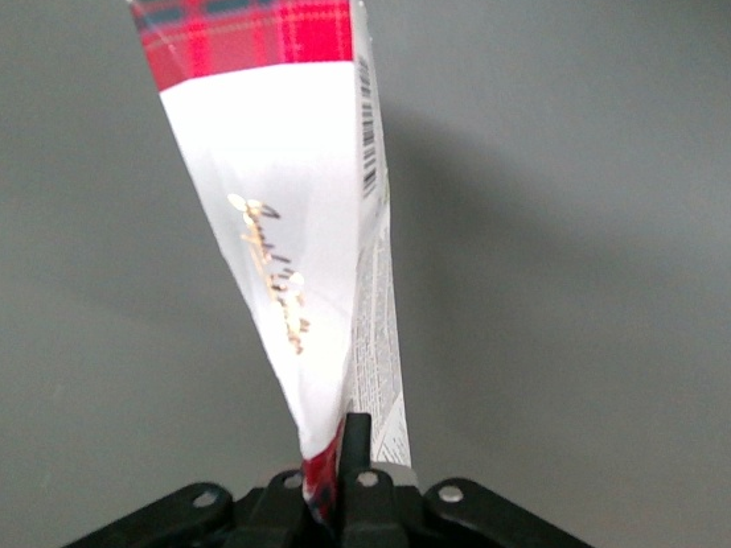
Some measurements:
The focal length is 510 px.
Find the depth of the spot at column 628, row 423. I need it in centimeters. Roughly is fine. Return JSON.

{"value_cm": 42}

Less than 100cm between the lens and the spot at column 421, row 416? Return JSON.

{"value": true}

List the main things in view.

white and red tartan packet, black gripper, plain grey surface

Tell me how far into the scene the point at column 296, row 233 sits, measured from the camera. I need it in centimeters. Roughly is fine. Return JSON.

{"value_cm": 12}

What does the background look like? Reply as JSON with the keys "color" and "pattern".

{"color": "grey", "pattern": "plain"}

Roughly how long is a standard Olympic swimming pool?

An Olympic swimming pool is 50 metres long.

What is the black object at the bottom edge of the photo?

a gripper

